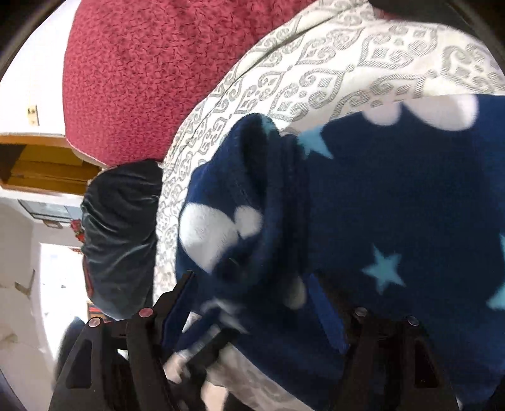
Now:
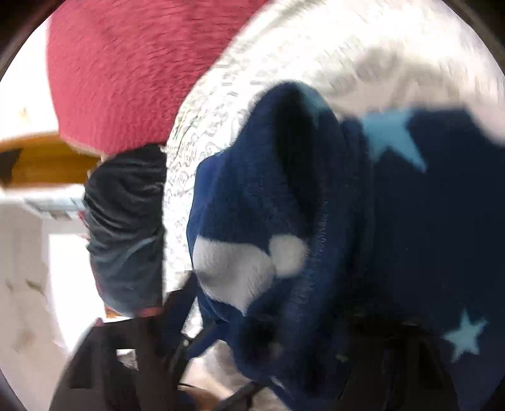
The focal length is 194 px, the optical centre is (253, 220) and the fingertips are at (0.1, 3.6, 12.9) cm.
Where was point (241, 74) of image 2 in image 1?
[229, 103]
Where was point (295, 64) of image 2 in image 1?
[268, 97]
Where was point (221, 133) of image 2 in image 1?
[211, 151]
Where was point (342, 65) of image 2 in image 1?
[300, 98]
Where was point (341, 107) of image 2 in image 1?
[293, 127]
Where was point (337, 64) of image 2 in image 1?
[297, 97]
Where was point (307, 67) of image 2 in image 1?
[276, 100]
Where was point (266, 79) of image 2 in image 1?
[247, 109]
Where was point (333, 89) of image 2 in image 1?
[290, 116]
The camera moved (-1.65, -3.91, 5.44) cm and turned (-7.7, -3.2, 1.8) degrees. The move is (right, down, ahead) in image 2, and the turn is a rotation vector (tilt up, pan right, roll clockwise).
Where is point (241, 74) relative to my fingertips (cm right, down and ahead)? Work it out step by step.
Same point in image 1: (229, 103)
Lens distortion: too large to triangulate
Depth by eye ≈ 21.8 cm
Right of the camera ≈ -1.7 cm
Down from the camera ≈ -20.8 cm
From the fingertips = (right, down, depth) - fingertips = (-1.7, -20.8, 21.8) - (0.1, 3.6, 12.9) = (-1.8, -24.4, 8.9) cm
Between the fingers? no
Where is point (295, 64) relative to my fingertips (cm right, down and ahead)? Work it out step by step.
Same point in image 1: (268, 97)
Lens distortion: too large to triangulate
Depth by eye ≈ 14.7 cm
Right of the camera ≈ 4.3 cm
Down from the camera ≈ -15.9 cm
From the fingertips = (right, down, depth) - fingertips = (4.3, -15.9, 14.7) - (0.1, 3.6, 12.9) = (4.2, -19.5, 1.8) cm
Between the fingers? no
